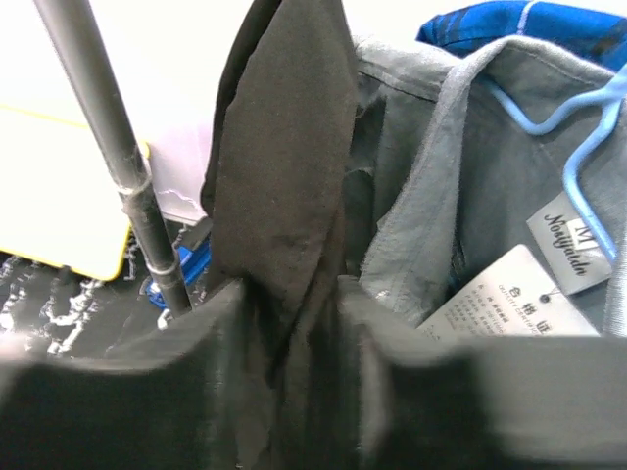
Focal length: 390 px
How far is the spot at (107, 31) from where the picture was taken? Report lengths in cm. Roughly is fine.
The spot at (107, 31) sits about 43 cm away.
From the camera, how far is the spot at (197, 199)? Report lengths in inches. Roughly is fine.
Around 25 in.
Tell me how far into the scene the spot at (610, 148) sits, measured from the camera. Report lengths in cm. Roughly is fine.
11 cm.
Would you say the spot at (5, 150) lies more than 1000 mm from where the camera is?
Nope
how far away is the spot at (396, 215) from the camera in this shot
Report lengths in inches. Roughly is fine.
The camera is 7 in from the spot at (396, 215).
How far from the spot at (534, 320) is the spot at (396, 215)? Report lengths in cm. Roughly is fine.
About 7 cm.
